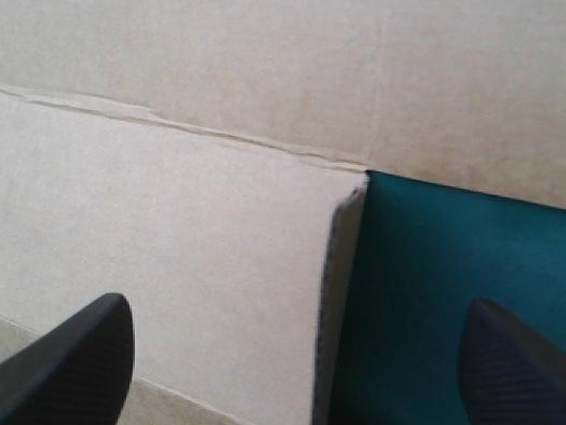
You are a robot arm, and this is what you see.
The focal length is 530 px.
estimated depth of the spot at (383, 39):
0.156 m
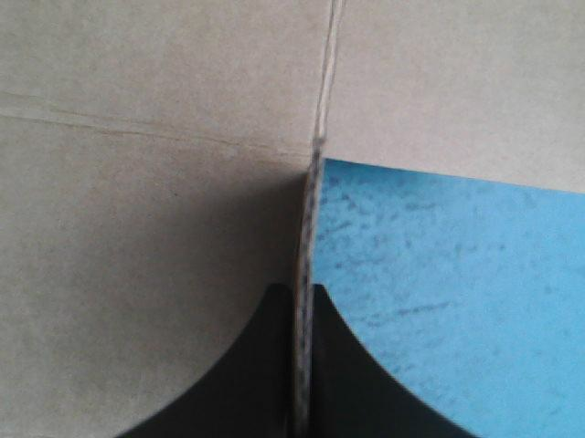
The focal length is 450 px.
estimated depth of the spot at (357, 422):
0.062 m
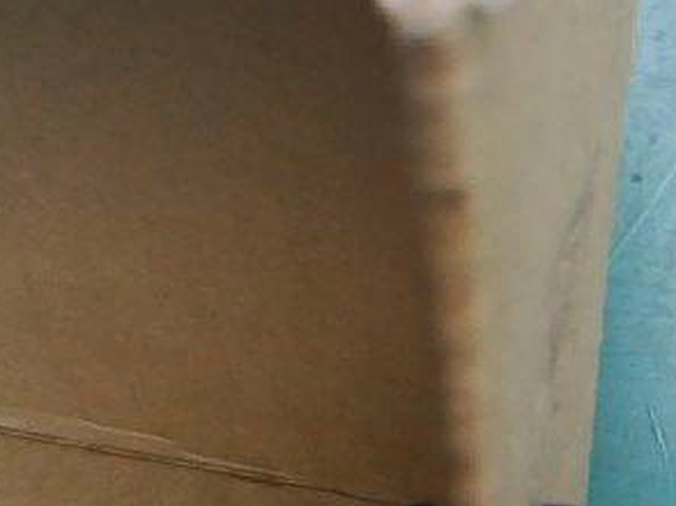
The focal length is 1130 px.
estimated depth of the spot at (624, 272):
0.245 m
